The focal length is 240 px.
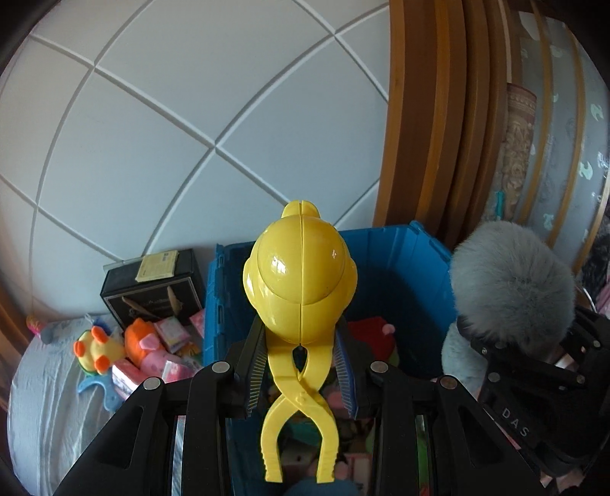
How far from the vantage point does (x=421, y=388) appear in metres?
0.07

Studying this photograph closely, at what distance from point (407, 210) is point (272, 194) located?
0.34 meters

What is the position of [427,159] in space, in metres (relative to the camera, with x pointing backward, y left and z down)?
(-0.457, -0.305, -0.233)

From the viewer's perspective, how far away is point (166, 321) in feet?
1.66

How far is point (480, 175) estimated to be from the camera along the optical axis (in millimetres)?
437

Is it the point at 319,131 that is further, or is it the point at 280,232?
the point at 319,131

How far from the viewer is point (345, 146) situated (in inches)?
19.25

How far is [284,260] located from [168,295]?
50.5cm

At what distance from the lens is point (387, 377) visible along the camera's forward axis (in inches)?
2.77

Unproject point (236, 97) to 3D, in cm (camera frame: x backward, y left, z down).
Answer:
(-38.7, 12.9, -33.2)

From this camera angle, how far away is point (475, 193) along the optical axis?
472 mm

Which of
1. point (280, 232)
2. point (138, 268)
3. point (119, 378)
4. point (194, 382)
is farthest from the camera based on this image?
point (138, 268)

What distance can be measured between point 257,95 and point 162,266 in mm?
446

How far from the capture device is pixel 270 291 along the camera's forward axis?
97 mm

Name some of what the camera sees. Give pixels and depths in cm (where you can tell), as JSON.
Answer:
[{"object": "yellow-and-orange plush", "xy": [99, 347]}, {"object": "open blue crate", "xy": [400, 275]}, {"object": "yellow duck-shaped clamp toy", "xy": [301, 275], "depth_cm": 9.1}, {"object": "white sheet", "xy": [46, 382]}, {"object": "black box", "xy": [153, 294], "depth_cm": 47.4}, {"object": "grey plush", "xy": [511, 282]}]

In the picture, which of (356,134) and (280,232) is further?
(356,134)

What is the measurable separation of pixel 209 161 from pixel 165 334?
0.42 metres

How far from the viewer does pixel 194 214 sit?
524mm
